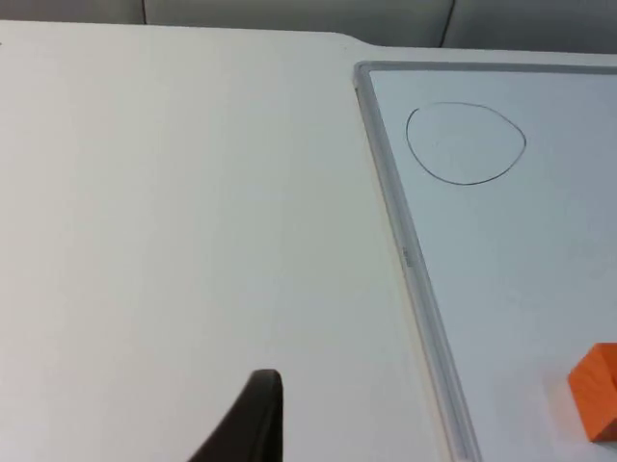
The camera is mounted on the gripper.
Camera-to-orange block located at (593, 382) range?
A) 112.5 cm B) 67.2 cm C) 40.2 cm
C)
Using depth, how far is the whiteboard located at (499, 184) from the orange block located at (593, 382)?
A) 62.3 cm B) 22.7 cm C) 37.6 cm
B)
